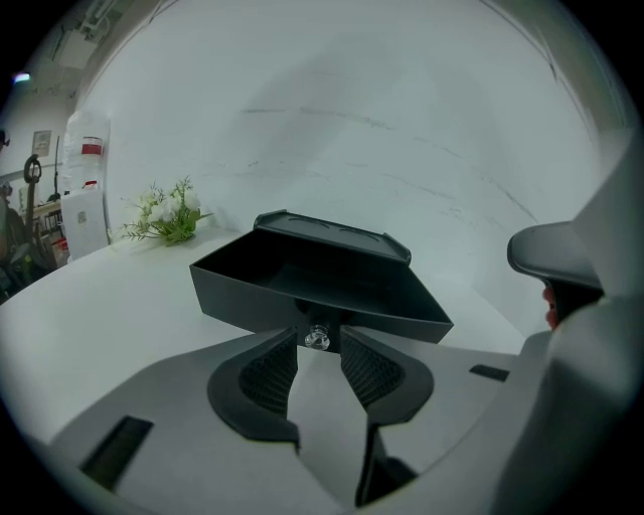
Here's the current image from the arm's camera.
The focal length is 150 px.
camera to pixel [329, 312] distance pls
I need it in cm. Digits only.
10.7

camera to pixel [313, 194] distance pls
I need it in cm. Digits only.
30.7

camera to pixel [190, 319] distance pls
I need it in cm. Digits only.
12.6

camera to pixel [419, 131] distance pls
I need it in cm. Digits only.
23.4

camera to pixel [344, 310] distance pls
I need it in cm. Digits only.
10.7

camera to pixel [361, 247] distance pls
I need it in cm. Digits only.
19.2

